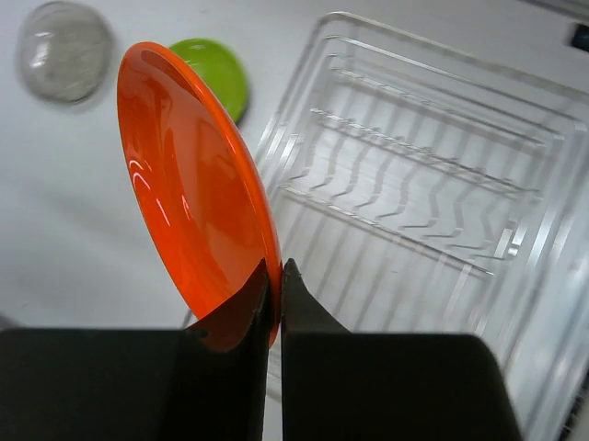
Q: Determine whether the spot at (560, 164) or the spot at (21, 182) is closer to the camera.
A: spot at (560, 164)
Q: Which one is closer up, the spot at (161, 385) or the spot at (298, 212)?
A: spot at (161, 385)
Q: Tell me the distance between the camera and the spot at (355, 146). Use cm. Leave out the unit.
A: 48.0
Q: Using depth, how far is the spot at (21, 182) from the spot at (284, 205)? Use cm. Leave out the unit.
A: 40.4
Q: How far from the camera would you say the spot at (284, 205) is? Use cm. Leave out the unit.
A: 48.6
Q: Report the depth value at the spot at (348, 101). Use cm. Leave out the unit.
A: 48.6
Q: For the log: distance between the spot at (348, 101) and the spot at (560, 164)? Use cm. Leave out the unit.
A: 27.9
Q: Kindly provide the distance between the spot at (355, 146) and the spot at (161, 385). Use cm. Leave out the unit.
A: 47.5
